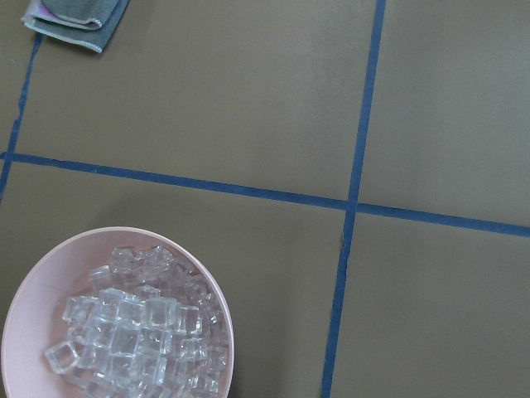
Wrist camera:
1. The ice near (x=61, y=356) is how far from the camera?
36.0 cm
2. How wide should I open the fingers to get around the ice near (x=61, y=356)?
2.7 cm
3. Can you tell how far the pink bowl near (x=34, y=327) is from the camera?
35.3 cm
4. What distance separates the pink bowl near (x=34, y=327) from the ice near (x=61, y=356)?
3.7 cm
